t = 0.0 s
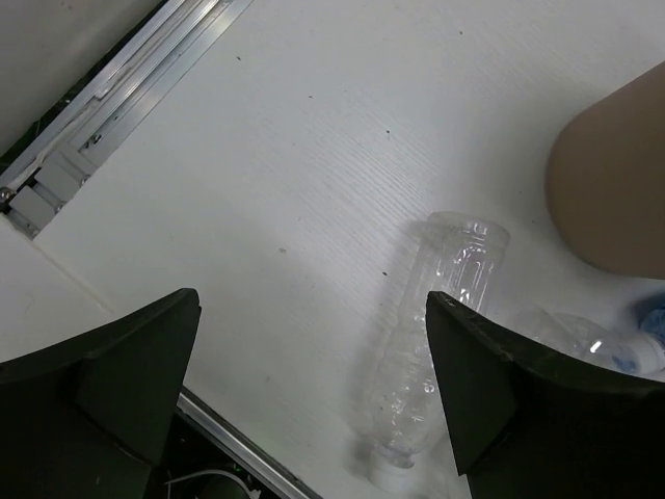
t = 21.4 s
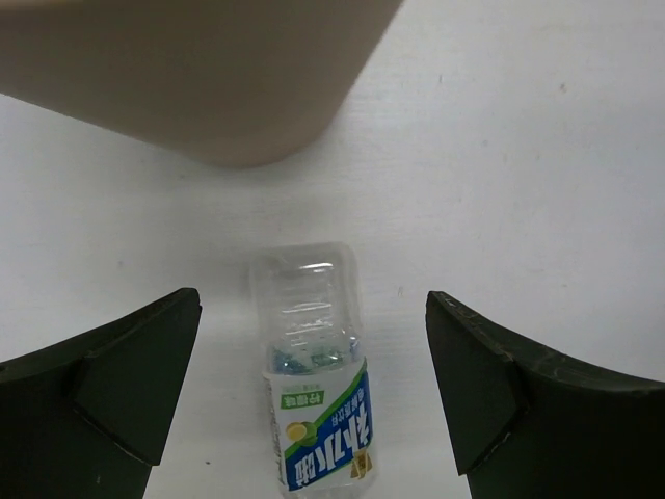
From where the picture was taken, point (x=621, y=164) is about 11.5 inches away.
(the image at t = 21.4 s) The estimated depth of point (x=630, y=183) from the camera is 11.6 inches.
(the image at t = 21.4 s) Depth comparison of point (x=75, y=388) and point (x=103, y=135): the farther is point (x=103, y=135).
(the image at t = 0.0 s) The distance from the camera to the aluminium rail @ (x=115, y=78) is 14.1 inches.
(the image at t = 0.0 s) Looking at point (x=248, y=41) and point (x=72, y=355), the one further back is point (x=248, y=41).
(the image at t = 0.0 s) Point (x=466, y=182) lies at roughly 13.8 inches from the camera.
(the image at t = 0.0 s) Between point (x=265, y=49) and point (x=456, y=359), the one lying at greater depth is point (x=265, y=49).
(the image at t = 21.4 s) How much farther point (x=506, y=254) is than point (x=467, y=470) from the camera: 7.4 inches.
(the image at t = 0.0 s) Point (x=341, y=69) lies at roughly 13.5 inches from the camera.
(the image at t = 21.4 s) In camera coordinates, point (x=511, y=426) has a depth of 3.2 inches.
